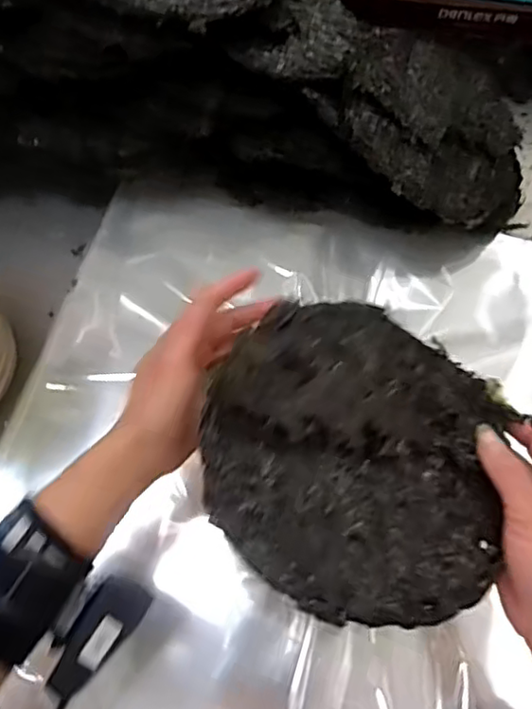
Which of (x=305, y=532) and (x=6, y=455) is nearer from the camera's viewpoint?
(x=305, y=532)

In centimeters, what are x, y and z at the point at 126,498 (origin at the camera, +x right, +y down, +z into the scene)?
(-8.9, 9.1, 40.8)

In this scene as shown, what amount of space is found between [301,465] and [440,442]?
96 millimetres

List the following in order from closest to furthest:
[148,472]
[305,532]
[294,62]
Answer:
[305,532]
[148,472]
[294,62]

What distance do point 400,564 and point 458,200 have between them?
1.141 feet

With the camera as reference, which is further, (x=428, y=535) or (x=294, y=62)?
(x=294, y=62)

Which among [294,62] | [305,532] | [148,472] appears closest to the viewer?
[305,532]

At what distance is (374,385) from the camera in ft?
1.320

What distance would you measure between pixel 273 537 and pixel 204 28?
0.402 meters

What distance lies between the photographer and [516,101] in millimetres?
728

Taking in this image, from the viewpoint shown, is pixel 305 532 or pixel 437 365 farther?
pixel 437 365

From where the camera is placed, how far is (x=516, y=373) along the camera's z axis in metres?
0.621

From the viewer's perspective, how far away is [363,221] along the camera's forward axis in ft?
2.099

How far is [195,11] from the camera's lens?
1.626 ft

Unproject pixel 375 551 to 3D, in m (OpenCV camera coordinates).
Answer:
(0.062, 0.112, 0.370)

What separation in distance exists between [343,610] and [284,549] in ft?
0.142

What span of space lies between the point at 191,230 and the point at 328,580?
1.478 ft

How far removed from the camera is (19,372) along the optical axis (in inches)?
23.50

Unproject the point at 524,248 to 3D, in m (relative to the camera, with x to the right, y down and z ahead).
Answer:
(0.273, -0.113, 0.654)

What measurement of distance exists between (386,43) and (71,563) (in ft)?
1.755

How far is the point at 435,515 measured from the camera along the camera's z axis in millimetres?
388

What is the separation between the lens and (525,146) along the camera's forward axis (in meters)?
0.705

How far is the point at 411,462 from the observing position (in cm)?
40.0
